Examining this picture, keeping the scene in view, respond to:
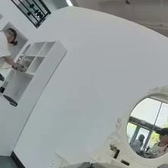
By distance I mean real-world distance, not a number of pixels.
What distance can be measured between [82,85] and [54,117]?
51.9 centimetres

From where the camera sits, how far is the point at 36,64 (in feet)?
5.810

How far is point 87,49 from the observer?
1.716 metres

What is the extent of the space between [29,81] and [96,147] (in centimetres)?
138.0

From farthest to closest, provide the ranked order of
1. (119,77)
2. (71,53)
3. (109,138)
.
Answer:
(71,53) > (119,77) > (109,138)

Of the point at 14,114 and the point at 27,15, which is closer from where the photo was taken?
the point at 14,114

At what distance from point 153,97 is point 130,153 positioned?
21.55 inches

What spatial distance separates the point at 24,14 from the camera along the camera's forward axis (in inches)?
120.25

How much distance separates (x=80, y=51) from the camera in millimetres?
1780

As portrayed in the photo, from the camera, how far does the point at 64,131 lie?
3.814 feet

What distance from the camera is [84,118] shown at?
3.734 ft

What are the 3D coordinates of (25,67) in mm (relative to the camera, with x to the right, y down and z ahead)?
(-1008, -314, 1920)

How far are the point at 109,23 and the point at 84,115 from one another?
1567 millimetres

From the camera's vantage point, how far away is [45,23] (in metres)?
3.456

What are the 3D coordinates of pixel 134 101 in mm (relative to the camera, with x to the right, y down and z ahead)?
(466, 149, 985)

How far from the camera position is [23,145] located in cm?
134.8

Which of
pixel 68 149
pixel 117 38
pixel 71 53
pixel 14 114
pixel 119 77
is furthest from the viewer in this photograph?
pixel 71 53

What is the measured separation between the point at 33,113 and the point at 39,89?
369 mm

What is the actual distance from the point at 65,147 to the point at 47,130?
1.154 ft

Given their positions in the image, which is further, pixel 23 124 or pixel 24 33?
pixel 24 33

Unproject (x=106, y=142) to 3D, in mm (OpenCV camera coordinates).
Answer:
(198, 505, 896)

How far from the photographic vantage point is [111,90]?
1171 millimetres
